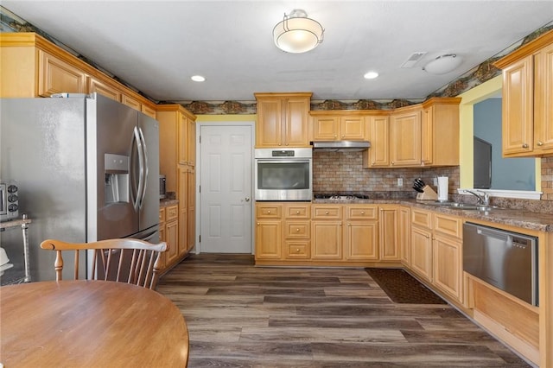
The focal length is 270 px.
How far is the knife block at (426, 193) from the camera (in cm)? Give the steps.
Opposite edges: (416, 194), (437, 194)
Real size: about 28.9 cm
Size in pixels = 437 - 416 = 21 px
Depth = focal length * real size / size in pixels = 270 * 28.9 / 21 = 371.6 cm
